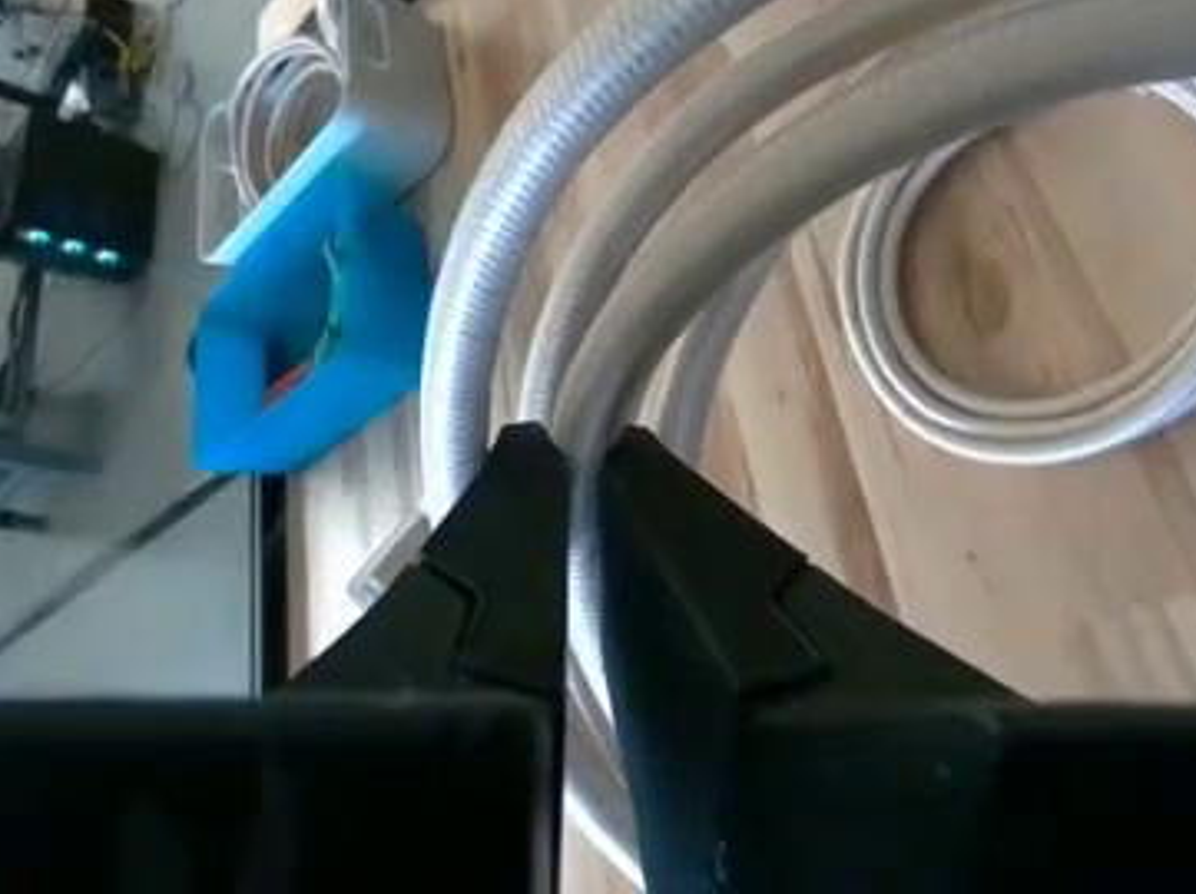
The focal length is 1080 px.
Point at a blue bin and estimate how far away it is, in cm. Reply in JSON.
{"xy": [336, 362], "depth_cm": 58.2}
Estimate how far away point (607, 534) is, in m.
0.09
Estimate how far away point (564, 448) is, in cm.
9.9
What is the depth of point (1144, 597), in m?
0.30
